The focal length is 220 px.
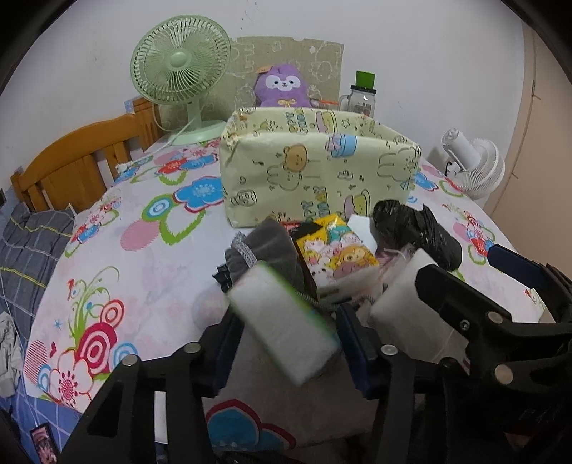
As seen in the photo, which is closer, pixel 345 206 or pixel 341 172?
pixel 341 172

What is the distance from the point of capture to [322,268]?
0.15 metres

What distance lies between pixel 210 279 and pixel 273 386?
0.10m

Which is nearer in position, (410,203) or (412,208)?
(412,208)

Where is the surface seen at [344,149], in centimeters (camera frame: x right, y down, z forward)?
(4.6, -8.3, 16.6)

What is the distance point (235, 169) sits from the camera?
0.550 ft

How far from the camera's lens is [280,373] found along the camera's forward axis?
4.99 inches

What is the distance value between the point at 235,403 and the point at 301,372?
0.06m

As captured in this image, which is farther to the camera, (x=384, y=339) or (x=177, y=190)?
(x=177, y=190)

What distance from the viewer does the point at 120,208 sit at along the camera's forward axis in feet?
0.83

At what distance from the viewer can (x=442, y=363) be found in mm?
63

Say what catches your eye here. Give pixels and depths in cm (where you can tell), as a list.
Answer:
- green fan [181, 64]
- grey pouch [265, 246]: 15.3 cm
- green-and-white tissue pack [286, 321]: 9.4 cm
- cartoon tissue pack [336, 253]: 15.7 cm
- yellow cartoon-print box [318, 171]: 17.9 cm

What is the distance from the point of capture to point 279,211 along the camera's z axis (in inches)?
8.23

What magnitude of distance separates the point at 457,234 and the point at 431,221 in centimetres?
10.9

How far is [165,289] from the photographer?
0.548 feet

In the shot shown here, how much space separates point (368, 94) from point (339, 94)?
143 millimetres

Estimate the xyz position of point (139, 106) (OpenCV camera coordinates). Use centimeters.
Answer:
(-42.9, -41.4, 42.2)

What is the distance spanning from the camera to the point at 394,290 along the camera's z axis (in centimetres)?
11.6
